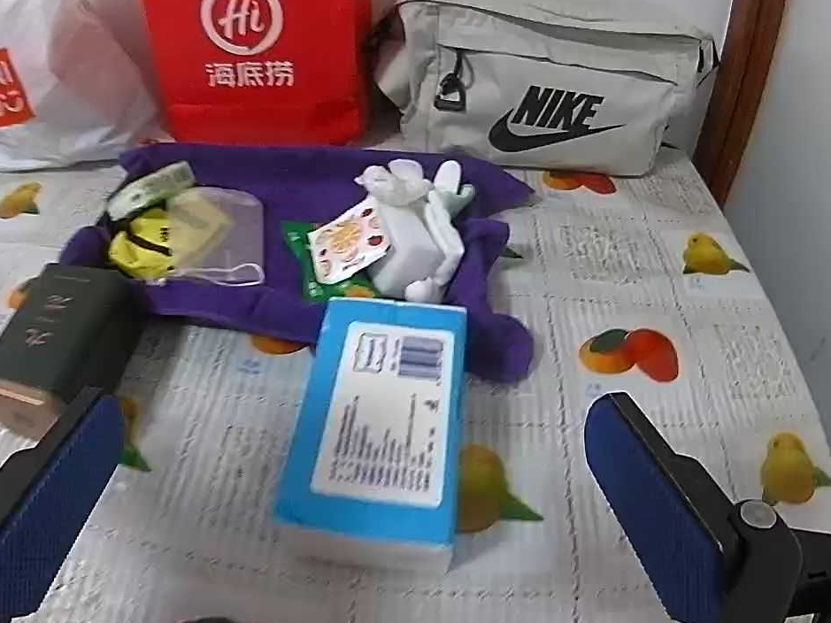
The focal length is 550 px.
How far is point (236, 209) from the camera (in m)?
0.488
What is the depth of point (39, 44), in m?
0.459
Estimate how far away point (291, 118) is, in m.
0.578
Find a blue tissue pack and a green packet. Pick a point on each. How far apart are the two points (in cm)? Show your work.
Blue tissue pack: pixel (366, 492), depth ≈ 24.6 cm
Green packet: pixel (297, 232), depth ≈ 47.2 cm
Difference across the image ≈ 14.0 cm
Depth difference = 47.2 - 24.6 = 22.6 cm
Straight-line distance = √(difference across the image² + depth difference²) = √(14.0² + 22.6²) = 26.6 cm
